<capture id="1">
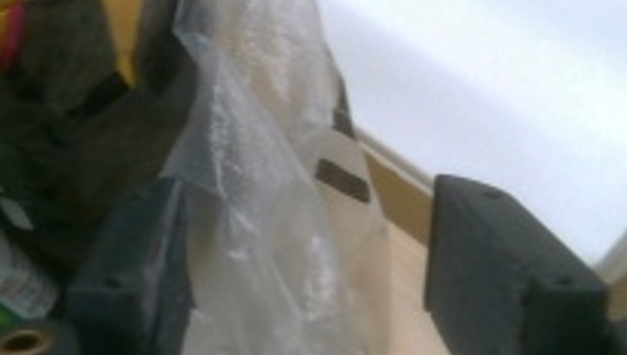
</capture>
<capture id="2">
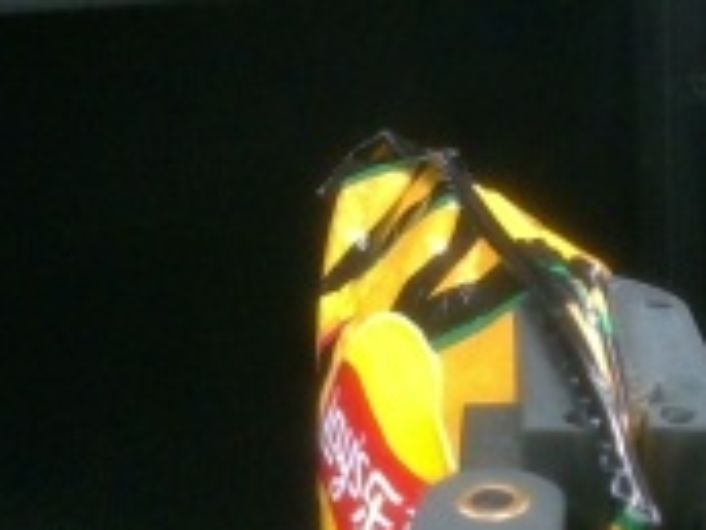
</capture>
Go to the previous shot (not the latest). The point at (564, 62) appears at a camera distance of 285 millimeters.
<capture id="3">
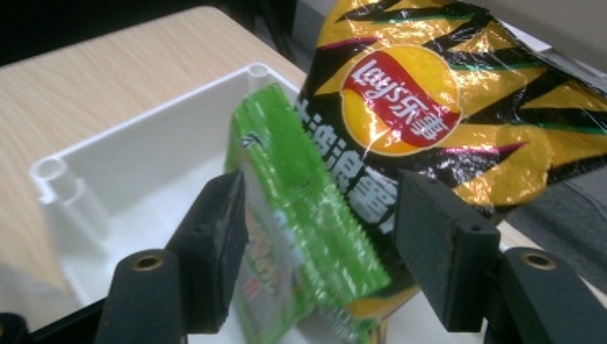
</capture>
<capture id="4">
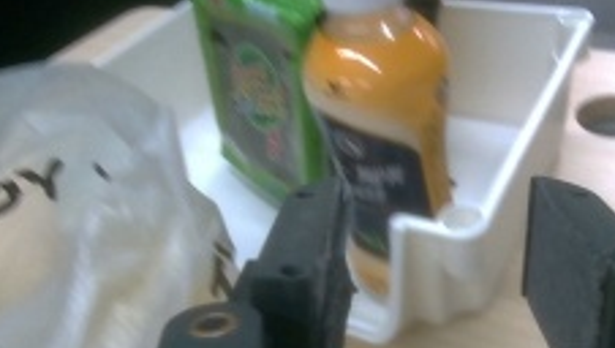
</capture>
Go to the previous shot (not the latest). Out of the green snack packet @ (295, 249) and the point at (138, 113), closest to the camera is the green snack packet @ (295, 249).
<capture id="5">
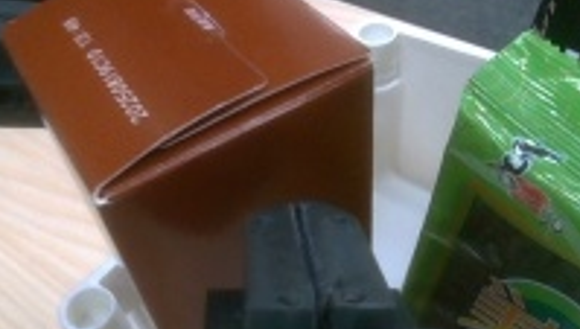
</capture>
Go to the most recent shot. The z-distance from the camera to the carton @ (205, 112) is 80 millimeters.
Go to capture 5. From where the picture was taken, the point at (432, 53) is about 281 millimeters away.
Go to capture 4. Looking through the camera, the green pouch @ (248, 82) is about 349 millimeters away.
